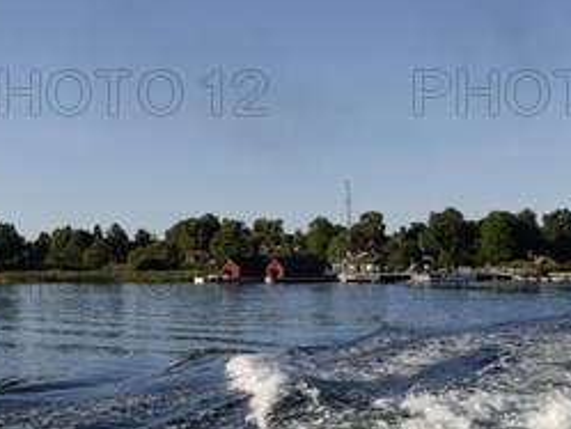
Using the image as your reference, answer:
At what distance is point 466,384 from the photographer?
1692 centimetres

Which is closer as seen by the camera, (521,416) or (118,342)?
(521,416)

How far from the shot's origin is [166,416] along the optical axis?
14.5 meters

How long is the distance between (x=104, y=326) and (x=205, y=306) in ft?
70.7

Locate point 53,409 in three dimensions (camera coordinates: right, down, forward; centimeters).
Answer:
(-411, 345, 1534)

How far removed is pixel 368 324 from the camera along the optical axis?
41378 millimetres

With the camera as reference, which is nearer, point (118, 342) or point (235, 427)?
point (235, 427)

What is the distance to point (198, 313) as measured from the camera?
168 feet

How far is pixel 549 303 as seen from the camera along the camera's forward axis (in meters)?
58.3

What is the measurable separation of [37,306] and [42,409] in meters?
44.4

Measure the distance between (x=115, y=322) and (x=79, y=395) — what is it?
24.8m

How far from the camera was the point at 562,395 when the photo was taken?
46.2 feet

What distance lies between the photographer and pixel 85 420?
14.0 metres

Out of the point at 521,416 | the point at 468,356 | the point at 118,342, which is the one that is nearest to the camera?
the point at 521,416

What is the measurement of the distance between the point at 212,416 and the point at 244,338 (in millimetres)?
19354

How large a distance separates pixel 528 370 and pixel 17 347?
1746cm

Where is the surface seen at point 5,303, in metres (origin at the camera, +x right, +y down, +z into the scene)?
(-19.92, 6.41, 60.83)

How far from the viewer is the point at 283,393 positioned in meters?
15.1

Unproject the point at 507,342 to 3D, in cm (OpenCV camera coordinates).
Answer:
(601, 349, 2525)

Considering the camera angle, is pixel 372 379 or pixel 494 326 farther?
pixel 494 326

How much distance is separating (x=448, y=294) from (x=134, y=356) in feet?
192

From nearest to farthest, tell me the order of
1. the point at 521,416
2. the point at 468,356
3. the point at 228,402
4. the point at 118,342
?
1. the point at 521,416
2. the point at 228,402
3. the point at 468,356
4. the point at 118,342

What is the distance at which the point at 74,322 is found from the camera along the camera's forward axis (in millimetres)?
41907
